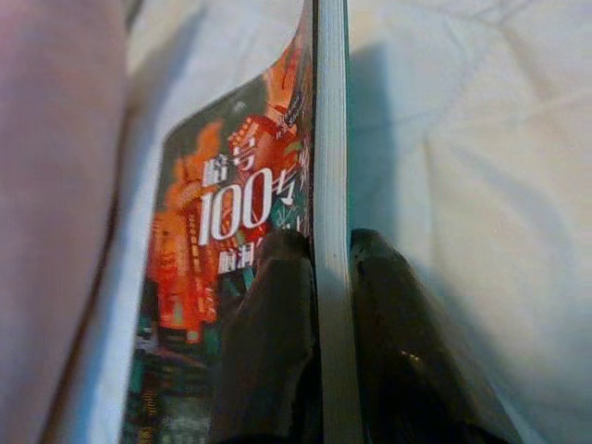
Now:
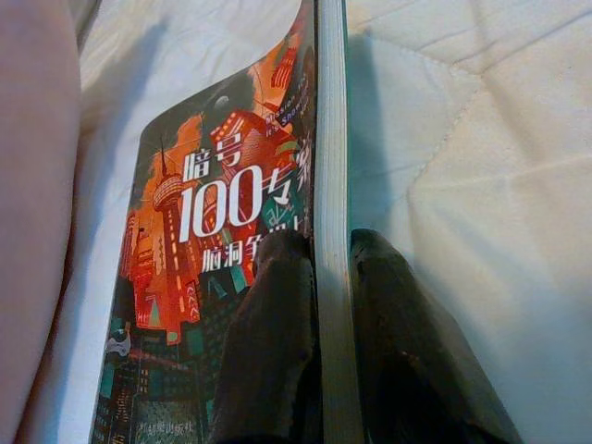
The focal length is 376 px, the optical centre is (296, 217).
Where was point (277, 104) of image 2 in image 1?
moved
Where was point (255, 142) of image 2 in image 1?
moved
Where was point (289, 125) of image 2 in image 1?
moved
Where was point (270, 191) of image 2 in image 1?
moved
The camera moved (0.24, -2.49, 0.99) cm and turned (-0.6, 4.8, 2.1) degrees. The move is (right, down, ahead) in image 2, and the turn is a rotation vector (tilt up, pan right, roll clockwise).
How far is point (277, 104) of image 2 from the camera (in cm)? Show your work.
In image 1: it moved, so can't triangulate
Depth by eye ≈ 14.2 cm
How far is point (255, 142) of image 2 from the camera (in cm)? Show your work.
In image 1: it moved, so can't triangulate
Depth by eye ≈ 14.4 cm
